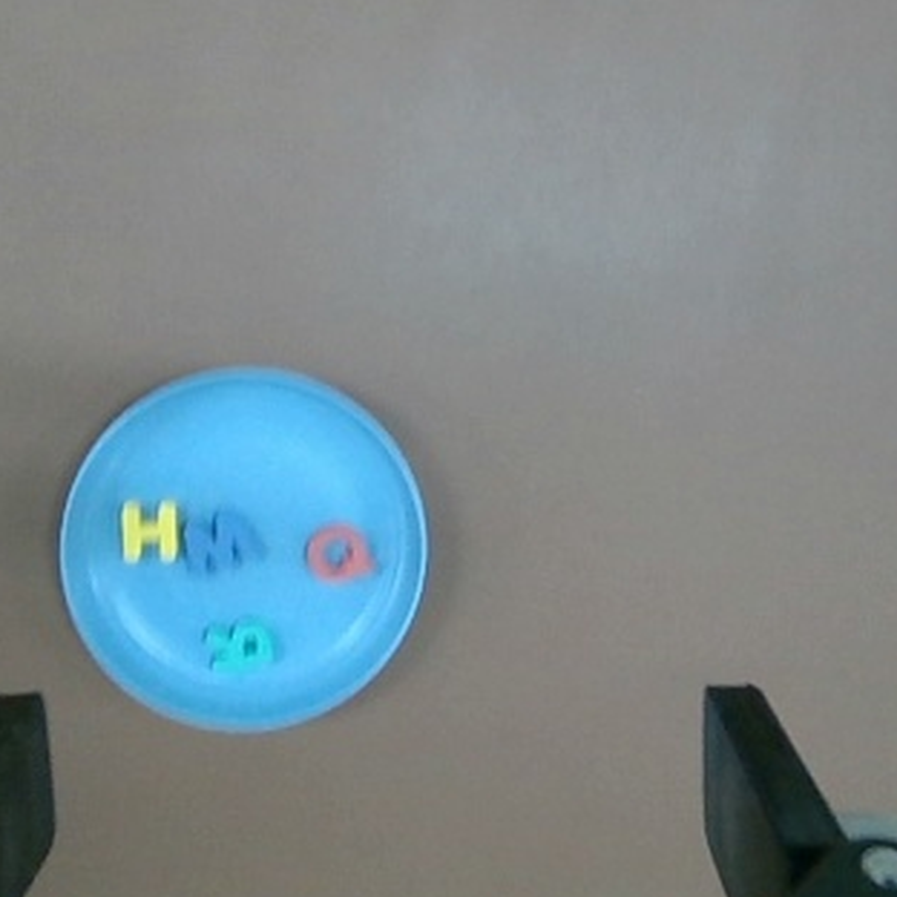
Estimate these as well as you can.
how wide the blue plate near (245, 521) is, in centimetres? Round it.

About 20 cm across.

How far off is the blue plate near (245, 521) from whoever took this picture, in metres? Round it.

Around 0.62 m.

